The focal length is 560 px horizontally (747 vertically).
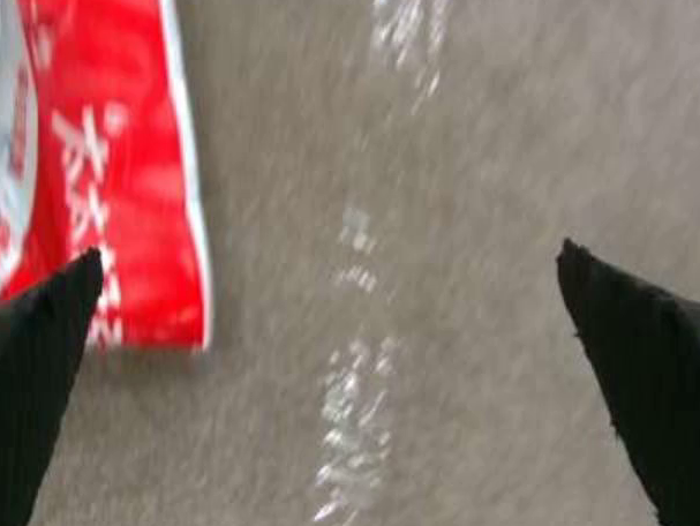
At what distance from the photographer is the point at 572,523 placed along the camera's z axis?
0.319 metres

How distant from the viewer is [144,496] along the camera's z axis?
0.235m

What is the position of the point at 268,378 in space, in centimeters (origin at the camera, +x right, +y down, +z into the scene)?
(-4.0, 4.1, 26.1)

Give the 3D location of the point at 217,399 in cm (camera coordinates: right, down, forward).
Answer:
(-6.2, 4.7, 25.1)

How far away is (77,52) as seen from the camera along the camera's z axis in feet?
0.694

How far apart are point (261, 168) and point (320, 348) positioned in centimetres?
7.2

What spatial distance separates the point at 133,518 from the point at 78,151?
12.0 cm

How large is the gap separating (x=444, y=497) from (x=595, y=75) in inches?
8.26

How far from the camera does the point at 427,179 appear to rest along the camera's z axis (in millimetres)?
303

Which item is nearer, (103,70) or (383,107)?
(103,70)

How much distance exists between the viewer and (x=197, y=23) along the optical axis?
26.2 cm

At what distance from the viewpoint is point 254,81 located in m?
0.271

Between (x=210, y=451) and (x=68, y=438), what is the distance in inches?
2.42

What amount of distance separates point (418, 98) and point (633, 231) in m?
0.150

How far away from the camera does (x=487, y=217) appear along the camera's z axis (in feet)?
1.034

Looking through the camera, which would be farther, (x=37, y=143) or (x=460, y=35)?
(x=460, y=35)

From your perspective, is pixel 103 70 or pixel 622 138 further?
pixel 622 138

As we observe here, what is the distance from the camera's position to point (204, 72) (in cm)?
26.2

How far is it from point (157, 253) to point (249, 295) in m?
0.054

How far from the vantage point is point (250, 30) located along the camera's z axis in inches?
10.73

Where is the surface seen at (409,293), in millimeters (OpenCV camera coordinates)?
(29, 12, 293)
